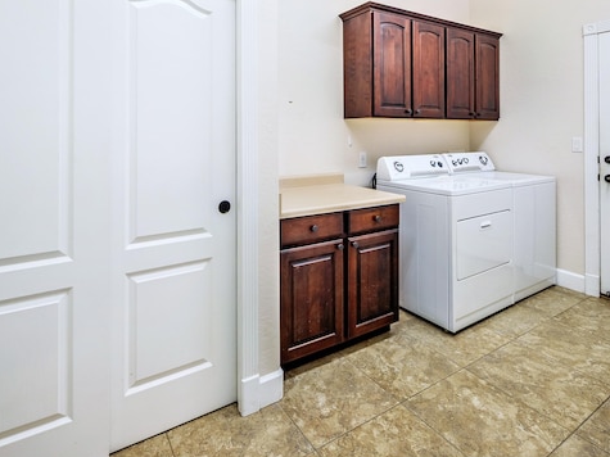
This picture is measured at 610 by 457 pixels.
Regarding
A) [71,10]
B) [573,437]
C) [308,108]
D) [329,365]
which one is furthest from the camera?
[308,108]

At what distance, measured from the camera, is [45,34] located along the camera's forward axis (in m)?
1.18

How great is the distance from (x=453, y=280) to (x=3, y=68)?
242cm

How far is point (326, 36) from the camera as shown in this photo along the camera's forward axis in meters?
2.66

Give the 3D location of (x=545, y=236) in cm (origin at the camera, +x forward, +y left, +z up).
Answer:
(319, -190, -6)

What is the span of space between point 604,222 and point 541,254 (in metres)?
0.50

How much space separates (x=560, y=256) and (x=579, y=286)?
0.27 meters

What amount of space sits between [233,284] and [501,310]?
211cm

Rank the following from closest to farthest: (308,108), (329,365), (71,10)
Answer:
(71,10)
(329,365)
(308,108)

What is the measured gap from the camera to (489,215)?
8.63 feet

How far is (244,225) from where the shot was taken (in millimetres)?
1641

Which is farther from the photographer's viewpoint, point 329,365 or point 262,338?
point 329,365

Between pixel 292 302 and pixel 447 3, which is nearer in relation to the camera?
pixel 292 302

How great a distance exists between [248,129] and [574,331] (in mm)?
2445

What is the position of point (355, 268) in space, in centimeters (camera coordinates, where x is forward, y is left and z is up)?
(221, -28, -22)

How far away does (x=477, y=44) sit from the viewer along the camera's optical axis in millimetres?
3213

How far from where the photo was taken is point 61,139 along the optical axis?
4.09ft

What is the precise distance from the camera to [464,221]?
245cm

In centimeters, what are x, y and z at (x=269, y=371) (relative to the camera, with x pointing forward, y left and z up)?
(180, 17, -66)

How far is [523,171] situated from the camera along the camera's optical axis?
136 inches

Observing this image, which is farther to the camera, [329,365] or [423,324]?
[423,324]

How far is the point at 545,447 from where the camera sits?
1.61 meters

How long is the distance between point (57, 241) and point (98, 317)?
12.3 inches
